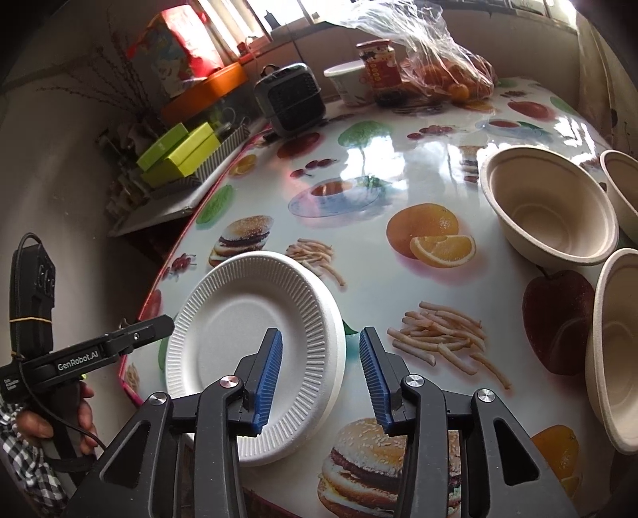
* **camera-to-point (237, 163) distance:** 45.3 cm.
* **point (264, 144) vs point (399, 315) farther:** Point (264, 144).
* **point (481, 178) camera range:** 14.5 cm.
